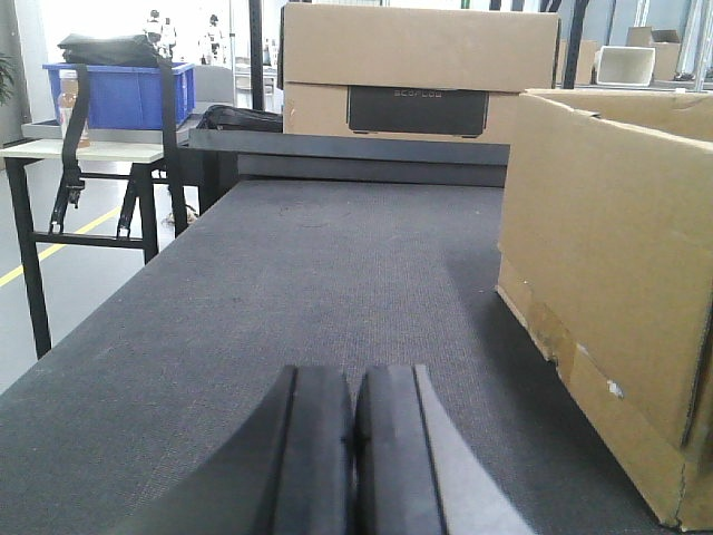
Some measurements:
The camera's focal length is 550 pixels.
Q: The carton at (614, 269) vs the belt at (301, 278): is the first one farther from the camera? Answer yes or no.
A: no
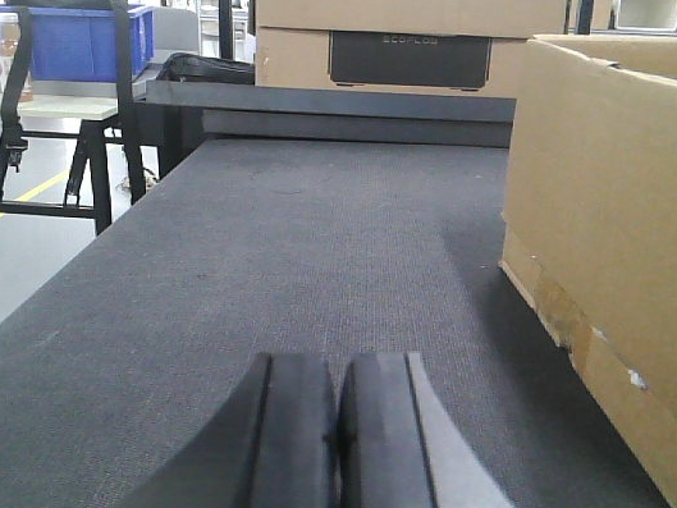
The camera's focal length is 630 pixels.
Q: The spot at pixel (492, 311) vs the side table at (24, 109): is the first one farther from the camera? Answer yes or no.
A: no
